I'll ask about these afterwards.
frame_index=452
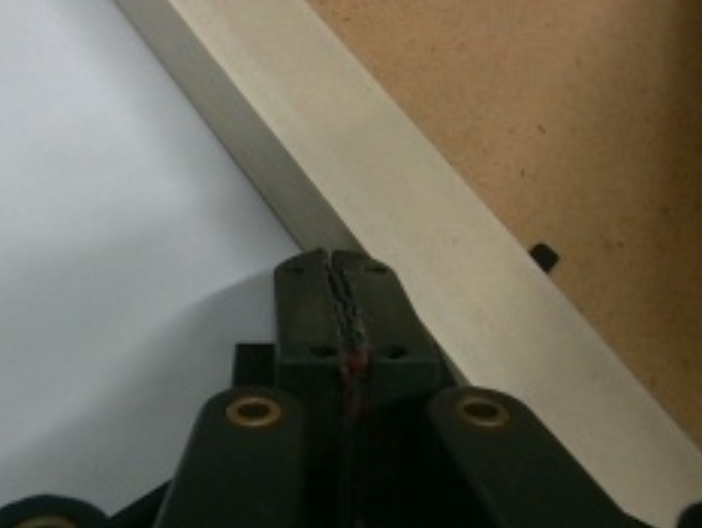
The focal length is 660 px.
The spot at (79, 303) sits 10.8 centimetres from the camera.
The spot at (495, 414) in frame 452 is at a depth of 7.7 centimetres.
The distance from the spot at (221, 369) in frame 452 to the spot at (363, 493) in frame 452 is 3.5 centimetres.
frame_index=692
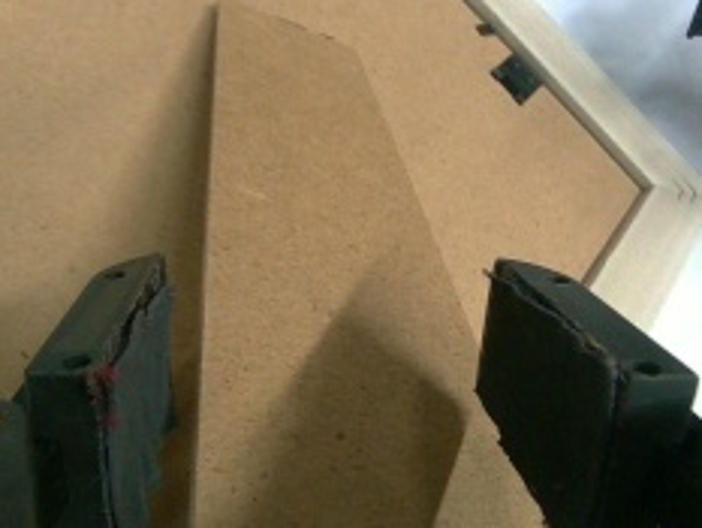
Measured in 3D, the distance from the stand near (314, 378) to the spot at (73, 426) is 3.1 centimetres.
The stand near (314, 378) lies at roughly 8.5 centimetres from the camera.
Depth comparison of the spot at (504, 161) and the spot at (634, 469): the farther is the spot at (504, 161).
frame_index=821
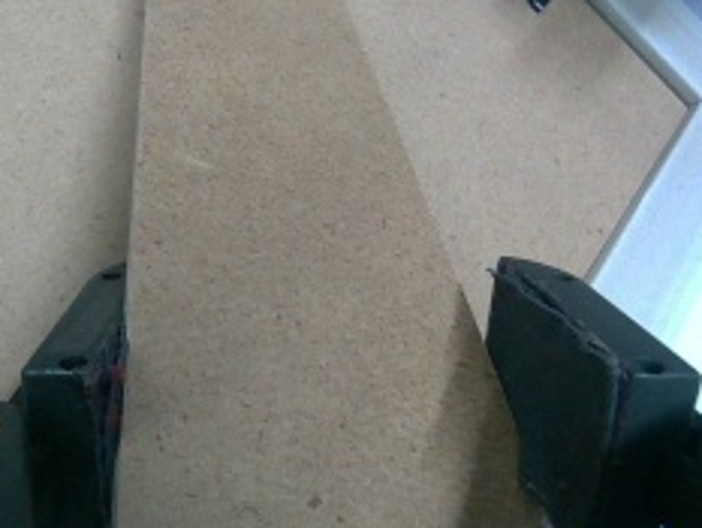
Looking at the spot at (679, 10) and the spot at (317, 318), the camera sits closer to the spot at (317, 318).
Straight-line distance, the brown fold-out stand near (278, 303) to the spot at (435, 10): 14.8 centimetres.
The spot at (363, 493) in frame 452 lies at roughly 8.1 centimetres from the camera.
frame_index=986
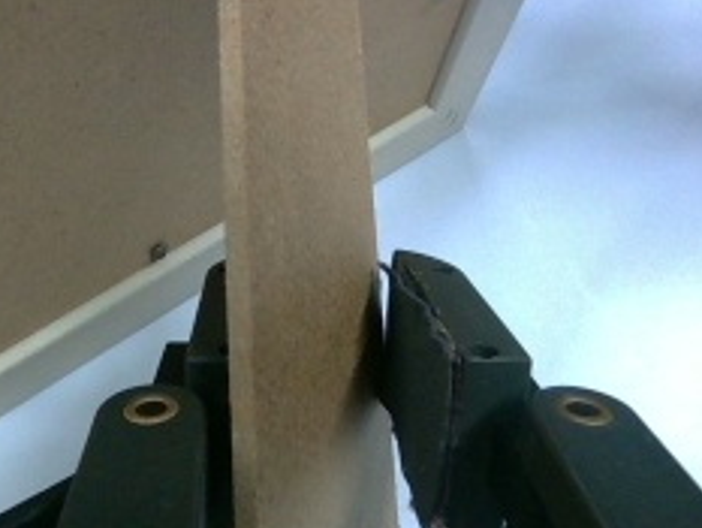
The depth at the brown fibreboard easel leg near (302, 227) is 7.9 centimetres.
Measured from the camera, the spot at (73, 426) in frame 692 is 6.9 centimetres away.
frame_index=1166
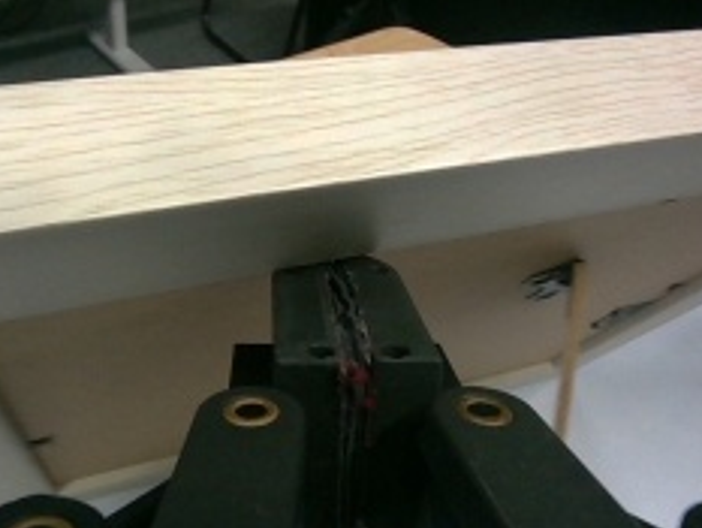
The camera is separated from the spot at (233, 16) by 198.1 centimetres.
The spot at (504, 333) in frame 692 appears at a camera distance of 9.6 centimetres.
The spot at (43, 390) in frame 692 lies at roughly 6.7 centimetres from the camera.
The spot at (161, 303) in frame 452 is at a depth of 11.3 centimetres.
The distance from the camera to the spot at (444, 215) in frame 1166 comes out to 10.4 centimetres.
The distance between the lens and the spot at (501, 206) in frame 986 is 22.4 centimetres.
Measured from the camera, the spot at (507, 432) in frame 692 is 9.3 centimetres away.
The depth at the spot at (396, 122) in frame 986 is 22.2 centimetres.
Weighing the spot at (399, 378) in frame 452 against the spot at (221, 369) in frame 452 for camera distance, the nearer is the spot at (399, 378) in frame 452.
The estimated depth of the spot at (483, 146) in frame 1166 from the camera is 9.6 centimetres.
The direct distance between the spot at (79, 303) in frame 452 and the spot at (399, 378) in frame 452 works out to 6.0 centimetres.
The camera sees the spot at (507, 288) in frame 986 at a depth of 20.6 centimetres.
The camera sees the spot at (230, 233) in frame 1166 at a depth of 8.7 centimetres.
